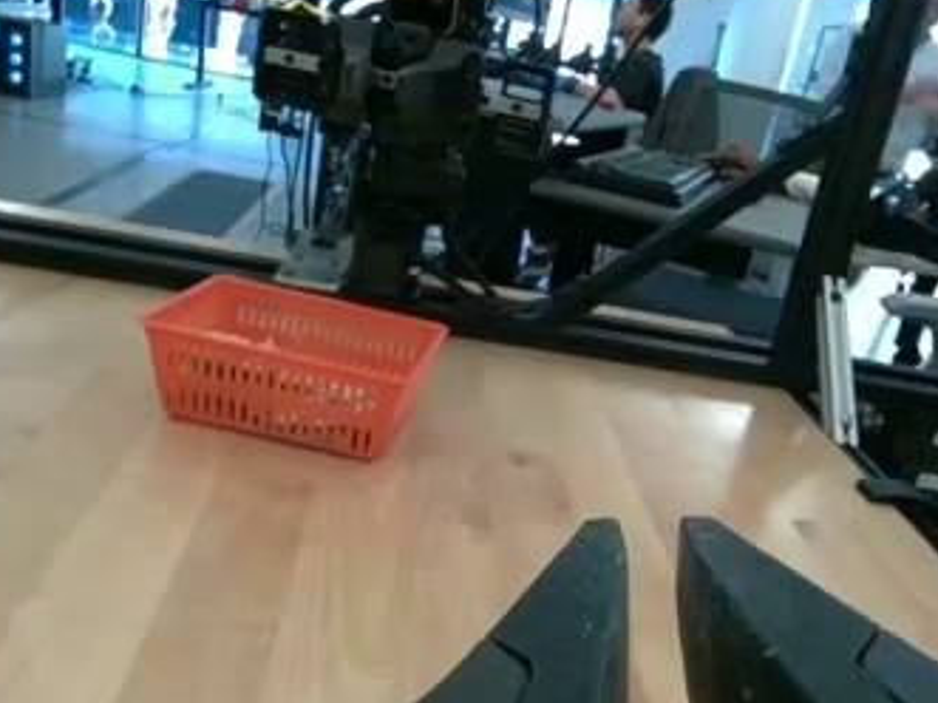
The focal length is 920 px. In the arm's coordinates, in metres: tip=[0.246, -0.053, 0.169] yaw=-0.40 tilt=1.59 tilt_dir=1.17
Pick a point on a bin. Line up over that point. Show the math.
Bin: pixel (293, 361)
Going straight down, the gripper lands: below the picture
Gap right in the picture: about -0.128 m
Gap up in the picture: about 0.362 m
Picture right, in the arm's axes = (cos(yaw), sin(yaw)) = (cos(-0.40), sin(-0.40)) = (0.921, -0.389)
Picture up, in the arm's axes = (-sin(yaw), cos(yaw)) = (0.389, 0.921)
Move = gap right * picture right + gap up * picture up = -0.128 * (0.921, -0.389) + 0.362 * (0.389, 0.921) = (0.023, 0.383) m
Target = tip + move = (0.246, -0.053) + (0.023, 0.383) = (0.269, 0.330) m
Length of the move = sqrt(0.023^2 + 0.383^2) = 0.384 m
Lined up before the move (within 0.02 m)? 0.384 >= 0.02, so no
